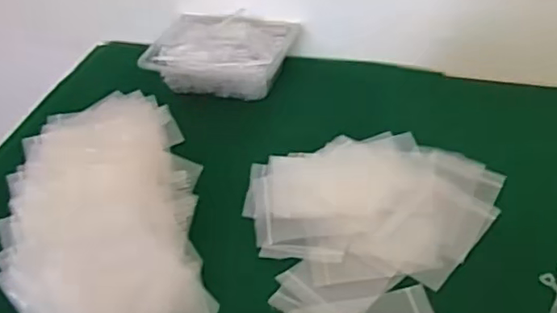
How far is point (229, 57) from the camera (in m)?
0.77
